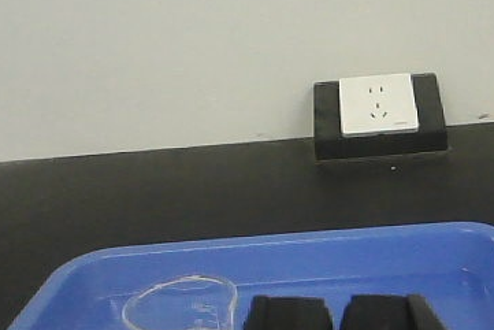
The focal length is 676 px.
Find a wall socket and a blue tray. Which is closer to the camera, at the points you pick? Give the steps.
Wall socket: pixel (379, 104), depth ≈ 77.0 cm
Blue tray: pixel (310, 243), depth ≈ 50.1 cm
Compare the depths: 50.1 < 77.0
Closer: blue tray
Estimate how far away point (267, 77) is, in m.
0.817
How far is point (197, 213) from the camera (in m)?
0.647
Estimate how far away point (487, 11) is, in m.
0.791
